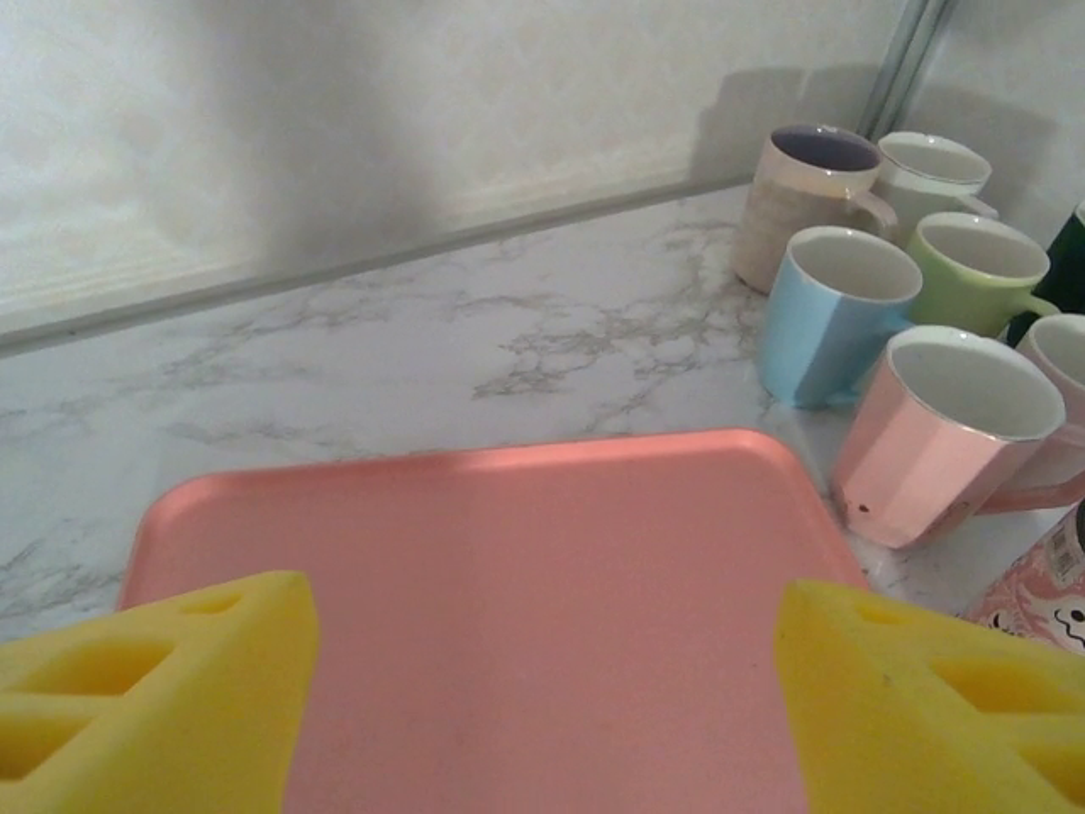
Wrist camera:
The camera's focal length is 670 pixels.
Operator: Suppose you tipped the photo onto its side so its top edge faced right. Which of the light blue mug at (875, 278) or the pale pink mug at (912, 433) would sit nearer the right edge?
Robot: The light blue mug
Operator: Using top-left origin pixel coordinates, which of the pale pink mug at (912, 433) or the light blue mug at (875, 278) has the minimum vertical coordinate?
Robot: The light blue mug
